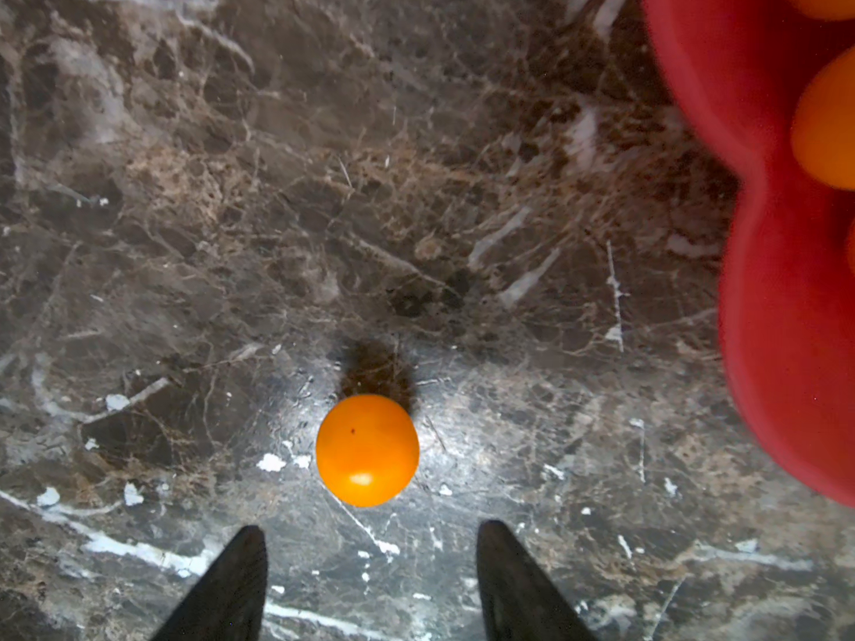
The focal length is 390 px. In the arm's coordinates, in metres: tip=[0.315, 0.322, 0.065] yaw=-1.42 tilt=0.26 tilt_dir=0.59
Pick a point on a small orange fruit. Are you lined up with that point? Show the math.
Small orange fruit: pixel (368, 444)
Spot straight below the gripper: (382, 485)
Gap right in the picture ~ -0.005 m
Gap up in the picture ~ 0.011 m
Picture right, in the arm's axes = (cos(yaw), sin(yaw)) = (cos(-1.42), sin(-1.42)) = (0.150, -0.989)
Picture up, in the arm's axes = (-sin(yaw), cos(yaw)) = (0.989, 0.150)
Move = gap right * picture right + gap up * picture up = -0.005 * (0.150, -0.989) + 0.011 * (0.989, 0.150) = (0.010, 0.007) m
New position = tip + move = (0.315, 0.322) + (0.010, 0.007) = (0.325, 0.329) m
Distance to move = sqrt(0.010**2 + 0.007**2) = 0.012 m
Lined up (within 0.02 m)? 0.012 < 0.02, so yes
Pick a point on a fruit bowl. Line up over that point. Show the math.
Fruit bowl: pixel (829, 380)
Spot straight below the gripper: (382, 485)
Gap right in the picture ~ 0.101 m
Gap up in the picture ~ 0.039 m
Picture right, in the arm's axes = (cos(yaw), sin(yaw)) = (cos(-1.42), sin(-1.42)) = (0.150, -0.989)
Picture up, in the arm's axes = (-sin(yaw), cos(yaw)) = (0.989, 0.150)
Move = gap right * picture right + gap up * picture up = 0.101 * (0.150, -0.989) + 0.039 * (0.989, 0.150) = (0.054, -0.094) m
New position = tip + move = (0.315, 0.322) + (0.054, -0.094) = (0.369, 0.228) m
Distance to move = sqrt(0.054**2 + (-0.094)**2) = 0.108 m
Lined up already (within 0.02 m)? 0.108 >= 0.02, so no
